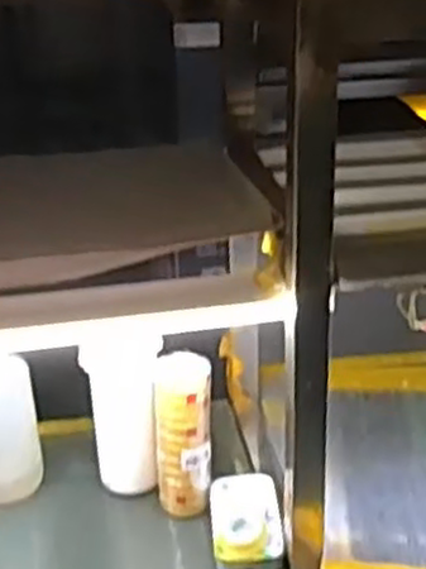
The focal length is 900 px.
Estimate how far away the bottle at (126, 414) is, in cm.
88.9
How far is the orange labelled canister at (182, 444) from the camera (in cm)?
87.5
